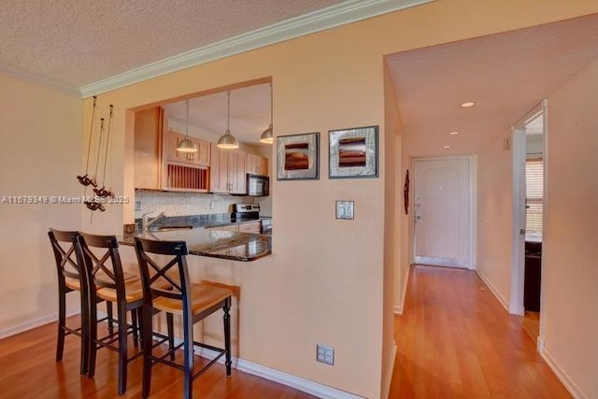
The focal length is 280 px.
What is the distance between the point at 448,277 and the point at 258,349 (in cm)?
382

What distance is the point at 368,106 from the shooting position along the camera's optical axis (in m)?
1.64

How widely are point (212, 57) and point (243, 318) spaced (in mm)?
1978

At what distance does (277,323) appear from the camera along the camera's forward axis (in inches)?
76.1

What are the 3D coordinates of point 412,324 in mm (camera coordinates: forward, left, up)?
(2881, -1162, -1281)

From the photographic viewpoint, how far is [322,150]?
1771 mm

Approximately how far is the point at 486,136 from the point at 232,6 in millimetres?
3475

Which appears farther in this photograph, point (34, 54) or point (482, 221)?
point (482, 221)

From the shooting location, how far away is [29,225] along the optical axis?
8.85ft

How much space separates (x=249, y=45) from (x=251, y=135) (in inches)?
119

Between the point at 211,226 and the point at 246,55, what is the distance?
289 centimetres

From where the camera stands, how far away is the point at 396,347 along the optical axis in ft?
8.01

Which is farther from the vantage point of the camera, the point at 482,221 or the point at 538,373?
the point at 482,221

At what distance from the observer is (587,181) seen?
1.77m

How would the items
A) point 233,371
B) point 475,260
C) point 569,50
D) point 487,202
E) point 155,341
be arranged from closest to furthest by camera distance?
point 569,50 < point 233,371 < point 155,341 < point 487,202 < point 475,260

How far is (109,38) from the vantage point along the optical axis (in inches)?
79.6

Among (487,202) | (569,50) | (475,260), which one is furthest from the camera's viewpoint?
(475,260)

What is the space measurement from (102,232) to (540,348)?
4.16 meters

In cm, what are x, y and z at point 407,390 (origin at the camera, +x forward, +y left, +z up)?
(189, -73, -128)

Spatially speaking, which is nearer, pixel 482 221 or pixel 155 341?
pixel 155 341

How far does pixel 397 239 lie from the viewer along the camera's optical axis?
2.92 metres

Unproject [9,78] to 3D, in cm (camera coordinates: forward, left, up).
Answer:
(252, 259, 109)

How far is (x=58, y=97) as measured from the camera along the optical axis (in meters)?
2.85
